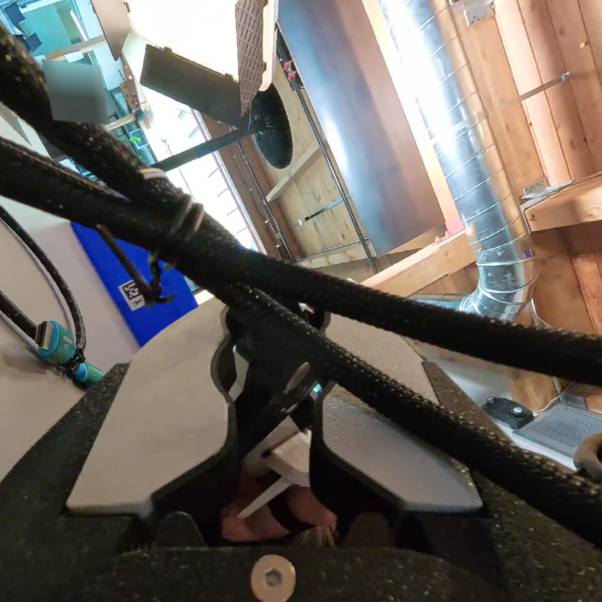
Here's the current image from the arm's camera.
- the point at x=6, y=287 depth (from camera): 215 mm.
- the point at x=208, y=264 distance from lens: 77 mm.
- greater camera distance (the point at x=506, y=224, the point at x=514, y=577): The point at x=506, y=224.
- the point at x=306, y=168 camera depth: 5040 mm.
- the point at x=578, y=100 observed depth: 2115 mm.
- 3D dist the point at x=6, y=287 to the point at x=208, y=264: 212 mm.
